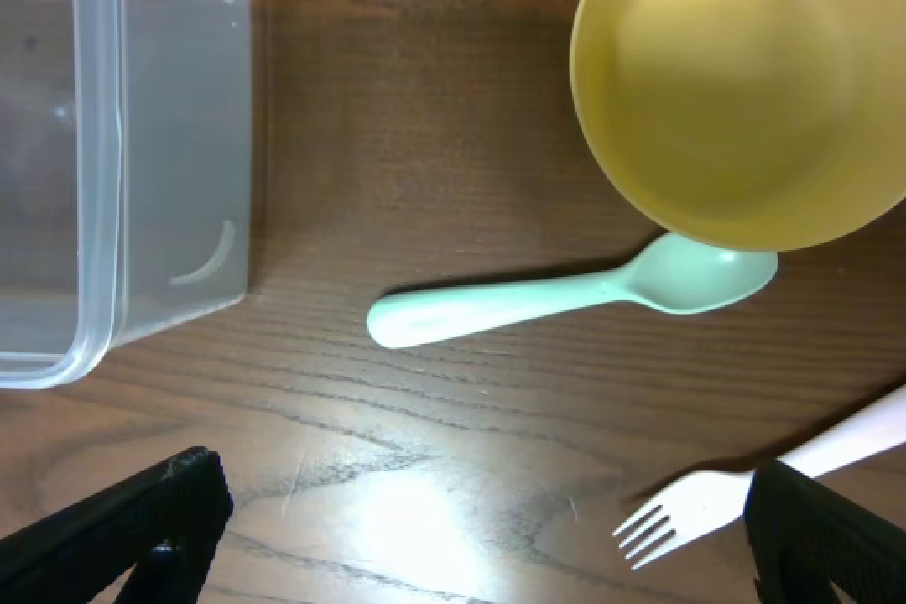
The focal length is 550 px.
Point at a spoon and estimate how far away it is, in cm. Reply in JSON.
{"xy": [687, 277], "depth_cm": 20.9}
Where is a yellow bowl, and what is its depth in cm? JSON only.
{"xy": [772, 109], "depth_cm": 20.5}
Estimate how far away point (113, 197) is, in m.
0.137
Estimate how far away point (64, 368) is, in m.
0.141
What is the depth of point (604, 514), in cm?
23.0
